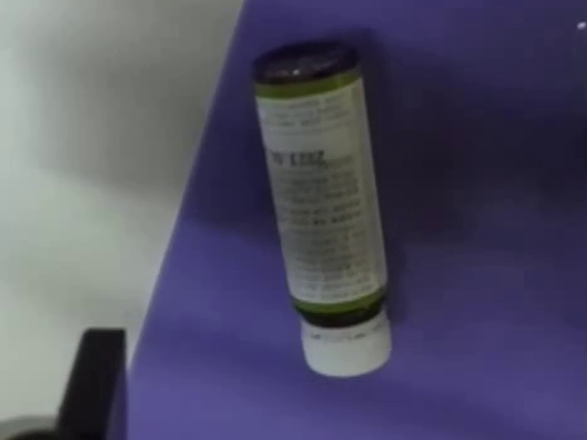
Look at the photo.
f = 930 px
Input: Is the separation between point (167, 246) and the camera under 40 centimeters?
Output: Yep.
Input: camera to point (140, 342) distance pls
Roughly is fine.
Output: About 24 centimeters.
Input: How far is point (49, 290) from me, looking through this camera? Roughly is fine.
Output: About 23 centimeters.
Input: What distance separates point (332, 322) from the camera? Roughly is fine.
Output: About 22 centimeters.
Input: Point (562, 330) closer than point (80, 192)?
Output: Nope.
